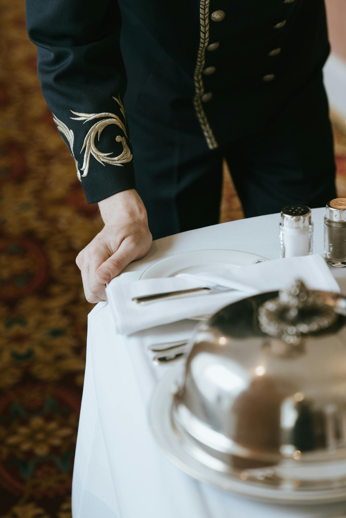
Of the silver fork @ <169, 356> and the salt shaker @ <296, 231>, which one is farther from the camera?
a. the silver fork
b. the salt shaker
b

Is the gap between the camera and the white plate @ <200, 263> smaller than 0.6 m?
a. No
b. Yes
a

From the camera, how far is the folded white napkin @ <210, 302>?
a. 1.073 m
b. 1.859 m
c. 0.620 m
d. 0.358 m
a

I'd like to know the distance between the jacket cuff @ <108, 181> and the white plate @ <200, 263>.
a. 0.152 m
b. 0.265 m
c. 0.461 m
b

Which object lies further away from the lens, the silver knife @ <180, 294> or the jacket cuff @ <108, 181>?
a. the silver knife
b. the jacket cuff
b

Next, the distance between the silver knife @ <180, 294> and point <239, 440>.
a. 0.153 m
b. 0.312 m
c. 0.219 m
b

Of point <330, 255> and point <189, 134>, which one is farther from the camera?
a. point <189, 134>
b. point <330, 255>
a

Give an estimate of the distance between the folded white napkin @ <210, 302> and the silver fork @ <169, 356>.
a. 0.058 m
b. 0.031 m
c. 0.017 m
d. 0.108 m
d

